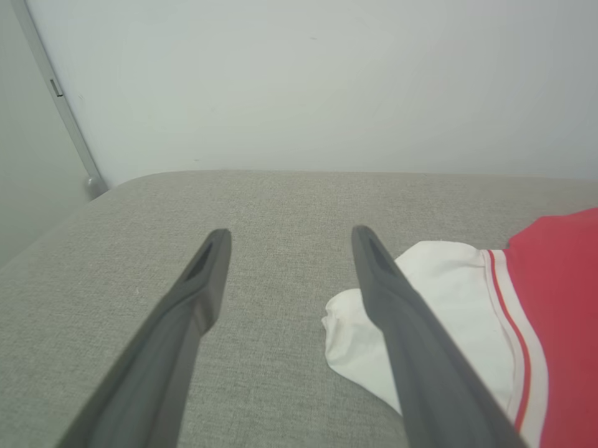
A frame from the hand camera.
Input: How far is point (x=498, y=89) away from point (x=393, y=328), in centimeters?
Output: 58.5 centimeters or so.
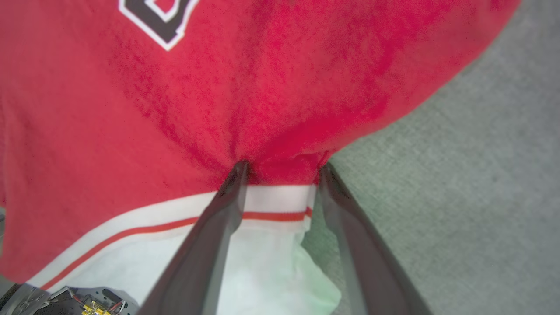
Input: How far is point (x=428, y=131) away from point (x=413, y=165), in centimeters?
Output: 1.6 centimeters or so.
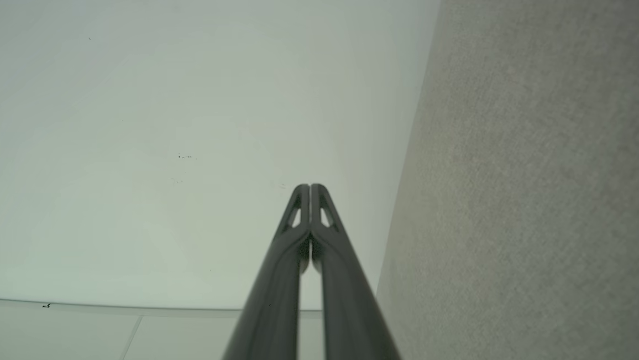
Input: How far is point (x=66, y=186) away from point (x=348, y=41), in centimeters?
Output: 71.6 centimeters or so.
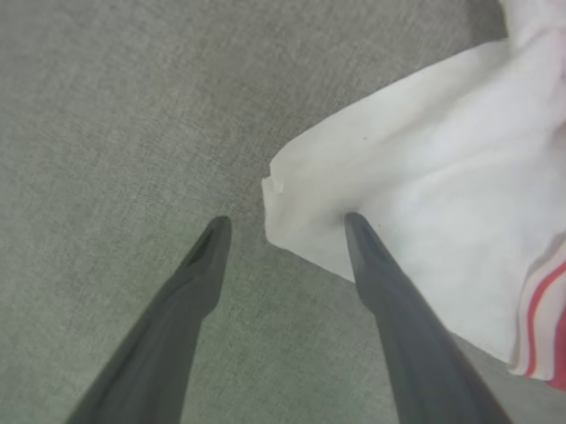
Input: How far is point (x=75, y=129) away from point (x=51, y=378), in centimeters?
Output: 10.7 centimeters or so.
